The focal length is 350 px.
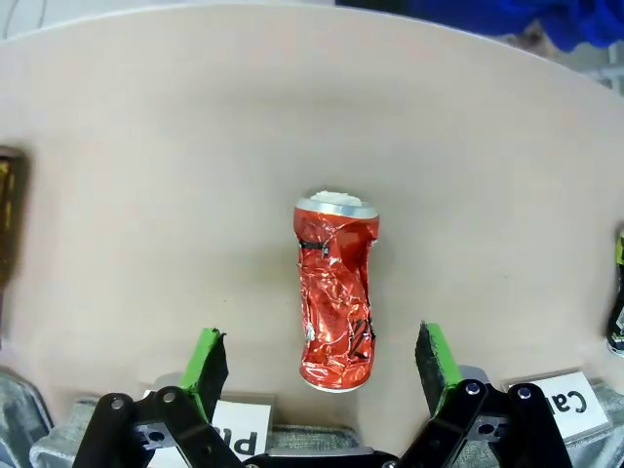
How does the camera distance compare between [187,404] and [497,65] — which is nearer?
[187,404]

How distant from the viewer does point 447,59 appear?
0.22 meters

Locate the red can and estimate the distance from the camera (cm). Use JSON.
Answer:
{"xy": [336, 292], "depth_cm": 21.4}

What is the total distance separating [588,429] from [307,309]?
0.947ft

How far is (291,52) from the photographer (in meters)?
0.22

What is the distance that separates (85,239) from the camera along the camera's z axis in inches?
9.41

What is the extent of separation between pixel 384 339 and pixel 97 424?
8.72 inches

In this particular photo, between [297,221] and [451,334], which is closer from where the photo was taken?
[297,221]

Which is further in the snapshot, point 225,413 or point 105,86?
point 225,413

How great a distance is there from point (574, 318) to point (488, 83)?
0.23 meters

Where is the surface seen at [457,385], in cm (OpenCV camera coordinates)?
(4.4, 4.4, 9.5)

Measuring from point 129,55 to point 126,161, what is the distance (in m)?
0.08

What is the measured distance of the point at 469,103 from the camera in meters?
0.23

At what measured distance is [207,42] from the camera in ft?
0.70

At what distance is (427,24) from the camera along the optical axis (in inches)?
8.43

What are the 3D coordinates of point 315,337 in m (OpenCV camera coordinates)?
(0.002, 0.062, 0.223)

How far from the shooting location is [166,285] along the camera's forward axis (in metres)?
0.25

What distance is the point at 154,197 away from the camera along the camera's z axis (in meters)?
0.23
